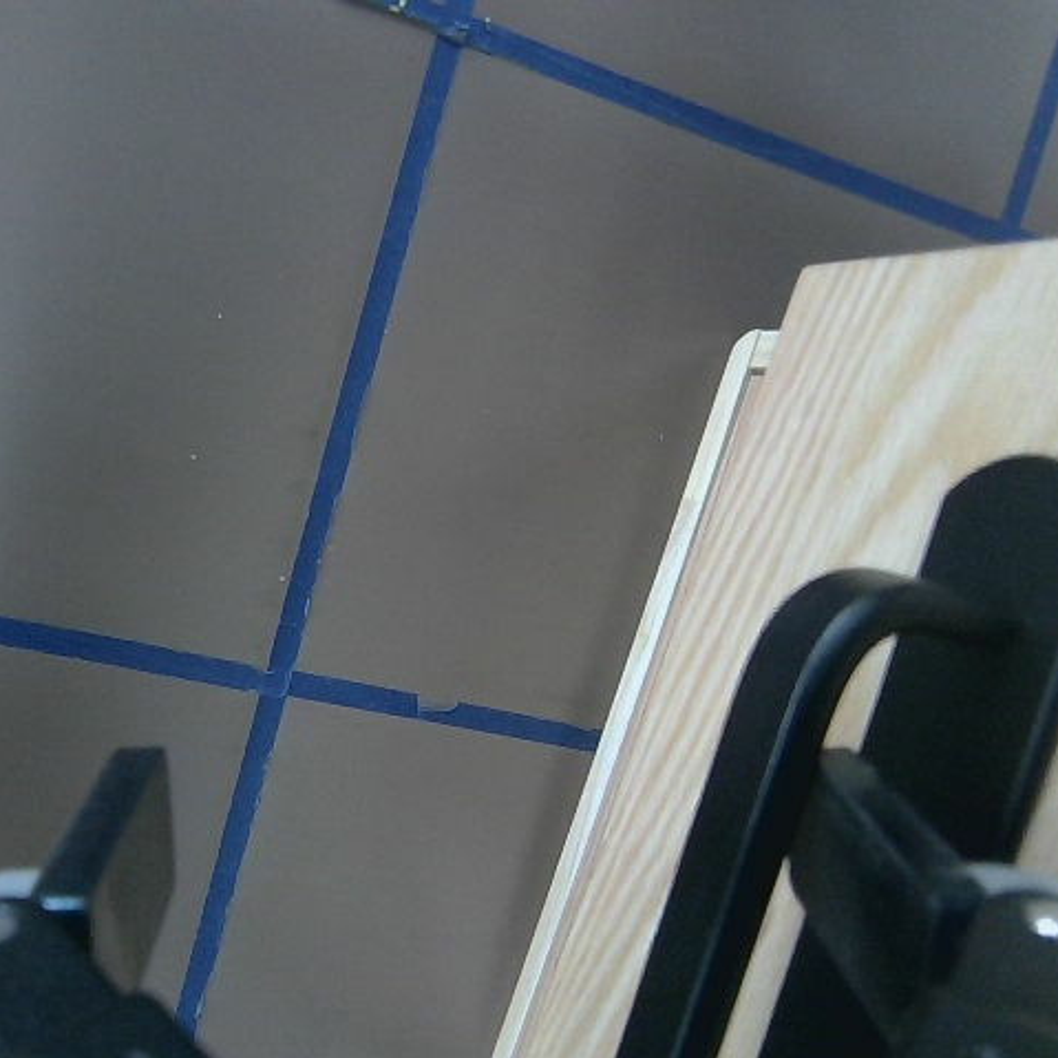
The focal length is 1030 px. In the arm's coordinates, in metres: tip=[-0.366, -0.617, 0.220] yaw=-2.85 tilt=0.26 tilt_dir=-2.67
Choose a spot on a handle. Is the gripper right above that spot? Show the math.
Handle: at (769, 749)
Where the gripper would land: (295, 545)
Offset right in the picture ≈ 0.030 m
Offset up in the picture ≈ 0.013 m (measured parallel to the ground, though from here the point appears below the landing spot)
Picture right, in the arm's axes = (cos(yaw), sin(yaw)) = (cos(-2.85), sin(-2.85)) = (-0.958, -0.287)
Picture up, in the arm's axes = (-sin(yaw), cos(yaw)) = (0.287, -0.958)
Move = offset right × picture right + offset up × picture up = 0.030 × (-0.958, -0.287) + 0.013 × (0.287, -0.958) = (-0.025, -0.021) m
Target = tip + move = (-0.366, -0.617) + (-0.025, -0.021) = (-0.391, -0.638) m
Distance to move = √((-0.025)² + (-0.021)²) = 0.033 m
Lined up (within 0.02 m)? 0.033 ≥ 0.02, so no
